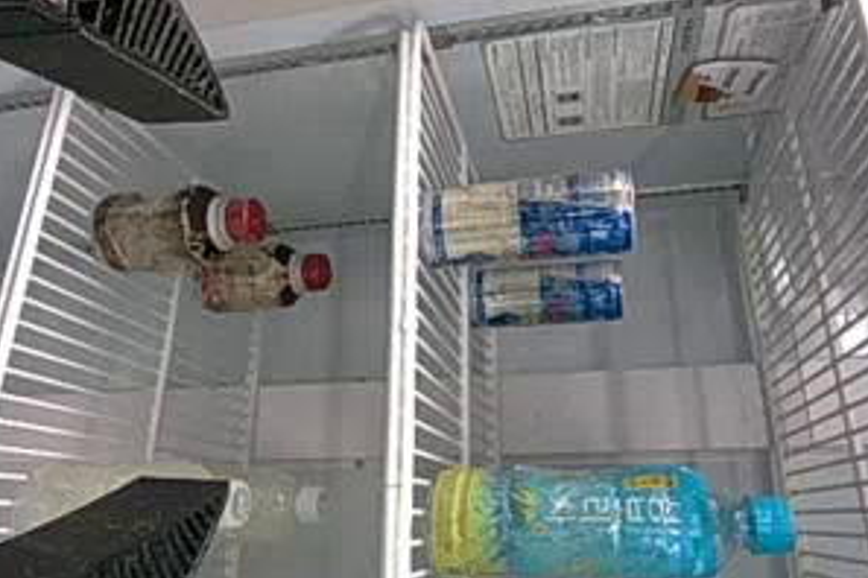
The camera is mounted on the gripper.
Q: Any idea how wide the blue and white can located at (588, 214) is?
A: 51 millimeters
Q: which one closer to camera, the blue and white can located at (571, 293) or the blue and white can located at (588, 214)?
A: the blue and white can located at (588, 214)
